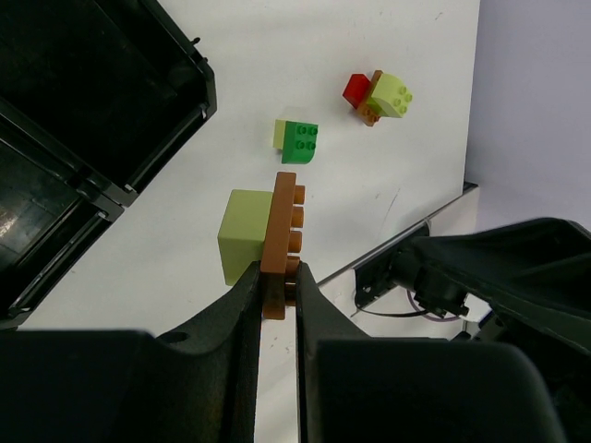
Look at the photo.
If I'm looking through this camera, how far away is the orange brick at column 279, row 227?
145 mm
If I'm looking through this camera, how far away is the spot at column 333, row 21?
419 mm
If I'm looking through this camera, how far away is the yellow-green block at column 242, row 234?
143 mm
